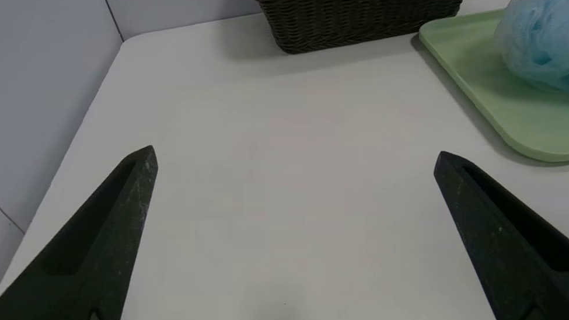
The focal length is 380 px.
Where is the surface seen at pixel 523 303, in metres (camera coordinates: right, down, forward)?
(0.052, 0.031, 0.082)

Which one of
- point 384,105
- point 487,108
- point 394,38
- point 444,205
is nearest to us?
point 444,205

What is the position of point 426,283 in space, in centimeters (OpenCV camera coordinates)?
(9.2, 8.0, 24.5)

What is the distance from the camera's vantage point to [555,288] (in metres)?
0.07

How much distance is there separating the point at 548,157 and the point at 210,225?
273 mm

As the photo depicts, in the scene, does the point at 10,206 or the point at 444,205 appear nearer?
the point at 444,205

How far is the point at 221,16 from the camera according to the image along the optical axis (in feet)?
2.06

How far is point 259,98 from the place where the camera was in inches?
17.01

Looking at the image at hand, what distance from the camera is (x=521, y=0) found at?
357 mm

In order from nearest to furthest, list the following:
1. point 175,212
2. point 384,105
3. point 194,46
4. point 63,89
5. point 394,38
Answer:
point 175,212
point 384,105
point 63,89
point 394,38
point 194,46

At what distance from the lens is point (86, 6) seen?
0.52 meters

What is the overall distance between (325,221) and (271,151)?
9.9cm

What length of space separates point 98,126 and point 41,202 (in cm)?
11.1

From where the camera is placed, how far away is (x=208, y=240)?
0.29 meters

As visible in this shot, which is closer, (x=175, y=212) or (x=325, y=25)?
(x=175, y=212)

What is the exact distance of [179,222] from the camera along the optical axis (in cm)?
31.1

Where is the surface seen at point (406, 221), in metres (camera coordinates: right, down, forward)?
(0.091, 0.046, 0.282)

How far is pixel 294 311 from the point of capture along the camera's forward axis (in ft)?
0.79

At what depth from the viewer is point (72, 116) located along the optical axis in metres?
0.45

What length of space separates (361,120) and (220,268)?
0.20 m

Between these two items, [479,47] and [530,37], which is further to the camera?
[479,47]

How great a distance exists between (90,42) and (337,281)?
0.48 meters

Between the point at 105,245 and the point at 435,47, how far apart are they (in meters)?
0.44
